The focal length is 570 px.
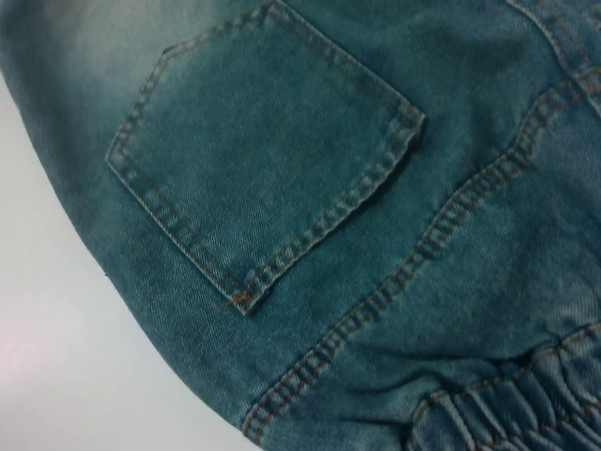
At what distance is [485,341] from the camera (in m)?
0.206

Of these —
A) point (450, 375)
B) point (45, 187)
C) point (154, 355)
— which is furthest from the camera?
point (45, 187)

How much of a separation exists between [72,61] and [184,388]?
190mm

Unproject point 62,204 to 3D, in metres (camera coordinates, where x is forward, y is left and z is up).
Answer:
(0.286, 0.122, 0.011)

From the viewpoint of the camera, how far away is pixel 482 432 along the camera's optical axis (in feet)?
0.655

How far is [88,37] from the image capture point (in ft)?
1.035

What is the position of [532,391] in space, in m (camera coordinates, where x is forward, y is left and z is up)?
(0.201, -0.079, -0.058)

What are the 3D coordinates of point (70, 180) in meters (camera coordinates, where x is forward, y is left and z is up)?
(0.286, 0.118, 0.023)

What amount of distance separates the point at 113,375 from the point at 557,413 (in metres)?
0.178

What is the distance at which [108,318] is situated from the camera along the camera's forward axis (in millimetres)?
258

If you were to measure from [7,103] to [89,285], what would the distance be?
0.127m

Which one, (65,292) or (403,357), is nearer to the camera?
(403,357)

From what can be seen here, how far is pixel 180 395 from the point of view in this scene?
237 mm

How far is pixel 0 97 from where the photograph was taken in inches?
12.68

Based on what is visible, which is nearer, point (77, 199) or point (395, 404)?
point (395, 404)

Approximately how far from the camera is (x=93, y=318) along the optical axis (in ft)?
0.855

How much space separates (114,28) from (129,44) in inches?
0.66

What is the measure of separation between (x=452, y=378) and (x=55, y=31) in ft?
0.920

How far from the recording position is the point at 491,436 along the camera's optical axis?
7.85 inches

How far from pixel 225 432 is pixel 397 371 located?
0.240 ft

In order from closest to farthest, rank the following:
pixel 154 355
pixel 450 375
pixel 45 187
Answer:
pixel 450 375, pixel 154 355, pixel 45 187

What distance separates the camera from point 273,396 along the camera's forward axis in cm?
21.4

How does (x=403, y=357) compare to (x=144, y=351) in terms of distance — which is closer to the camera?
(x=403, y=357)
